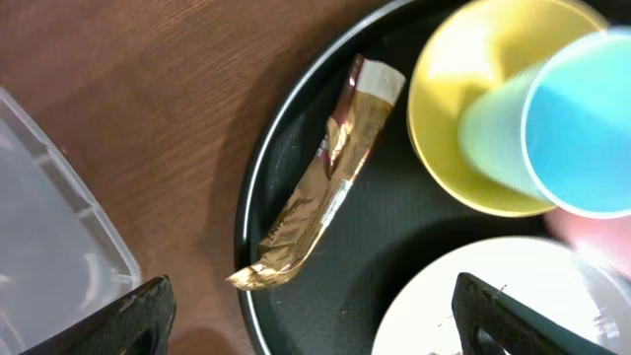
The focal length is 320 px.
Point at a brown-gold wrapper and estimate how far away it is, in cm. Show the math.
Location: (376, 82)
Edges: (256, 288), (386, 65)
Apparent size = √((386 − 256)² + (288 − 65)²) = 258 px
Physical size ≈ 16.0 cm
Depth = focal length × physical size ÷ apparent size = 320 × 16.0 ÷ 258 = 19.8 cm
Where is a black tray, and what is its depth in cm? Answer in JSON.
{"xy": [399, 223], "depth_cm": 22.6}
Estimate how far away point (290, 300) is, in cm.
22.9
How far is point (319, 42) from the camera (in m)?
0.224
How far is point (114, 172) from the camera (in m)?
0.229
